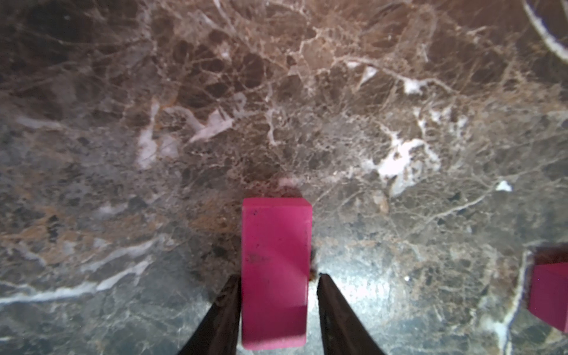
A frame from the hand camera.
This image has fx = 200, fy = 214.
[request] Is the pink block at (277, 219) less than 6 cm away from the gripper tips or not? Yes or no?
[reply] yes
